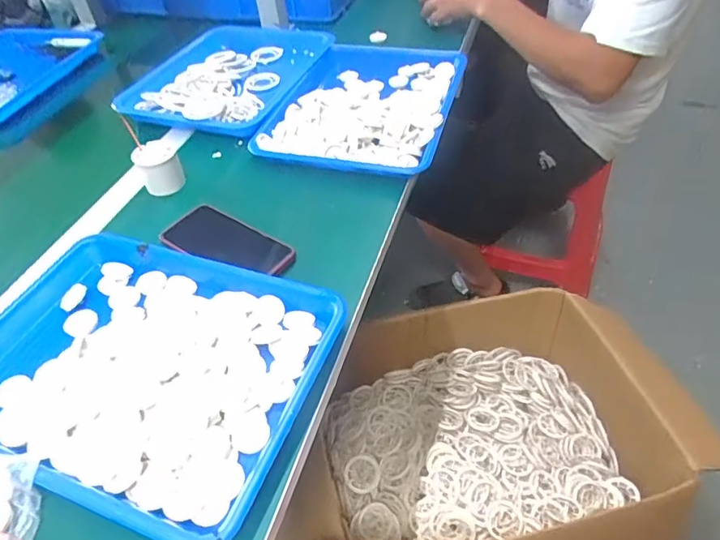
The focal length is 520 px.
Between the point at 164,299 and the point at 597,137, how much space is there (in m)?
0.930

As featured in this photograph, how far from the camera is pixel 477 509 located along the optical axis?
790 mm

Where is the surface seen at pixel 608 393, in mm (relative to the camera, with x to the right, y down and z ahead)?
(450, 224, 949)

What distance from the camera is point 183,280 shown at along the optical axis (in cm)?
56.6

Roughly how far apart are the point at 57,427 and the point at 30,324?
0.466 ft

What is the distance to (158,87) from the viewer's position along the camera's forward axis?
85.6 centimetres

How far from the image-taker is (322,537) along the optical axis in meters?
0.722

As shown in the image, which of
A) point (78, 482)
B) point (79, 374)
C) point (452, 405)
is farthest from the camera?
point (452, 405)

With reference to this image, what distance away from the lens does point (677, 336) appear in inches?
56.21

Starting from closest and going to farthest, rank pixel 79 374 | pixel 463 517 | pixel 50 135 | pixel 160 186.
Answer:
pixel 79 374 → pixel 160 186 → pixel 463 517 → pixel 50 135

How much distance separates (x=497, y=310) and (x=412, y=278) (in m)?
0.601

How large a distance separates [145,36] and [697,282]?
1556mm

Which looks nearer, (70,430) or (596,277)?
(70,430)

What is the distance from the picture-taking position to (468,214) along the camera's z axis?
172.6cm

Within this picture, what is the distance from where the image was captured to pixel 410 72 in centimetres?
85.5

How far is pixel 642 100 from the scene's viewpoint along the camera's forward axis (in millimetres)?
1021

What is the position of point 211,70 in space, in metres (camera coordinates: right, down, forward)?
(-0.257, -0.343, 0.903)

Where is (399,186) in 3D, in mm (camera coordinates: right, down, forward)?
(49, -104, 650)

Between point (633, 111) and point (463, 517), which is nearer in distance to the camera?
point (463, 517)

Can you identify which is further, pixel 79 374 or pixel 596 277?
pixel 596 277

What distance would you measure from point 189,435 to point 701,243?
1.462 meters

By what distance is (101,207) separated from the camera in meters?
0.684

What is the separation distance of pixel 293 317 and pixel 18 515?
0.268 meters
